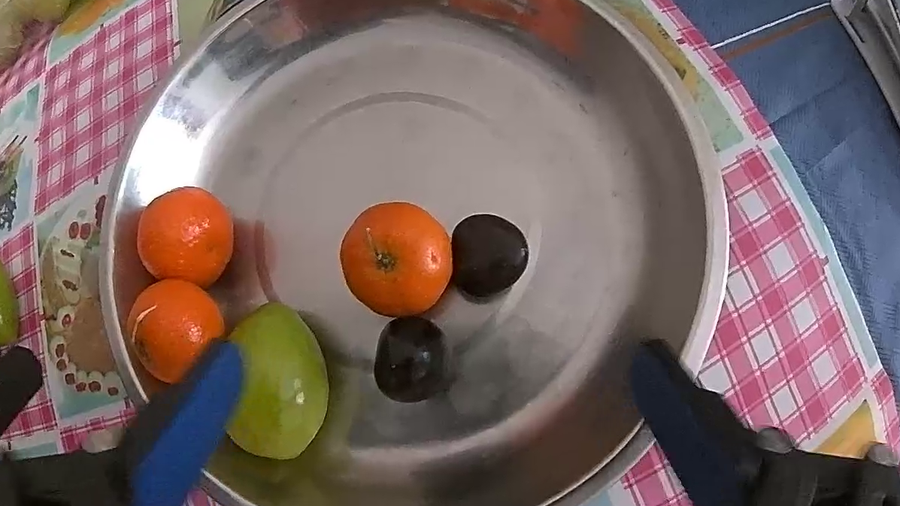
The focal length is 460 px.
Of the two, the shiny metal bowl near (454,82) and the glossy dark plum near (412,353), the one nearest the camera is the glossy dark plum.
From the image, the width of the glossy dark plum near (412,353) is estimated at 2.1 cm.
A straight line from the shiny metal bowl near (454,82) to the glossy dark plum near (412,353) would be 11.3 cm long.
